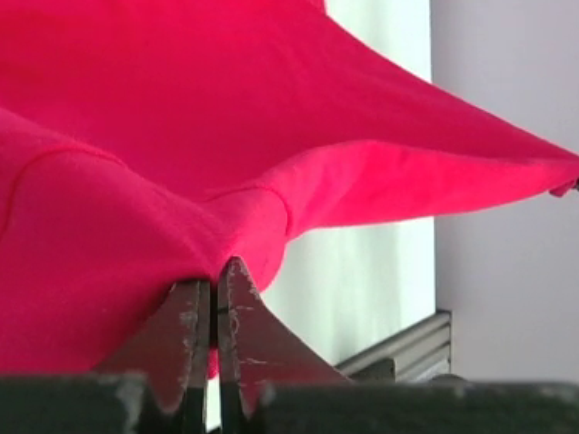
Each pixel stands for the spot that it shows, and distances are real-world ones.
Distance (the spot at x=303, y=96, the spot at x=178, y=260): 33.9 cm
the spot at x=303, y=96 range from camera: 44.7 cm
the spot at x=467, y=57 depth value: 92.7 cm
